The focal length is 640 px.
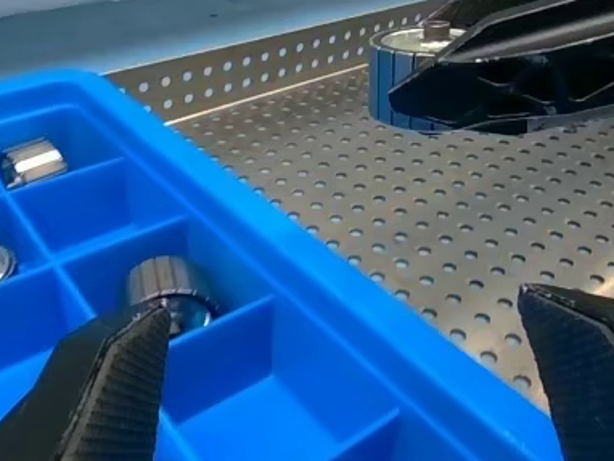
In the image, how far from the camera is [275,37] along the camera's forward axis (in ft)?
1.402

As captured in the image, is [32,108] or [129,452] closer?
[129,452]

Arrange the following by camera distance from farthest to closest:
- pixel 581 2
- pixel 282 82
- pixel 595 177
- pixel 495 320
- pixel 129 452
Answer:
pixel 282 82, pixel 595 177, pixel 495 320, pixel 581 2, pixel 129 452

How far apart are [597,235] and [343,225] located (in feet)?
0.403

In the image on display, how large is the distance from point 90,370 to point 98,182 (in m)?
0.203

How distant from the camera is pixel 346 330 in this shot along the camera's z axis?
0.172 meters

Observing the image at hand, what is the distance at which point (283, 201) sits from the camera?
31.6 centimetres

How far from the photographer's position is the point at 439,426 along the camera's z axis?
0.152 m

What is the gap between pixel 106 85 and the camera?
0.295 meters

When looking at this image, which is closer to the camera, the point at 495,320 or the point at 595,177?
the point at 495,320

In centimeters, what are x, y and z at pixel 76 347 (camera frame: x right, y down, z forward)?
(-3.0, 1.5, 8.1)

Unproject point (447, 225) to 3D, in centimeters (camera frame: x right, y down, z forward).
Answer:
(6.8, -0.2, 30.8)

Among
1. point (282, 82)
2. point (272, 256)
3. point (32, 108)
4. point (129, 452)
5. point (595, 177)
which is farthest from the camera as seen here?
point (282, 82)

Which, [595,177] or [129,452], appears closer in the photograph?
[129,452]

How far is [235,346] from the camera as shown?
19.9 centimetres

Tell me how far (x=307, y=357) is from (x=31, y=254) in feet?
0.367

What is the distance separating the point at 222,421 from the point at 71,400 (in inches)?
5.38

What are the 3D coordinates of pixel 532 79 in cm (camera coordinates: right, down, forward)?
(4.4, -2.9, 12.3)

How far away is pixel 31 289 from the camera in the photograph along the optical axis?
0.206 m

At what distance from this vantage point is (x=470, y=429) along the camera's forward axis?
0.472 feet

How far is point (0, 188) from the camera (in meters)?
0.248
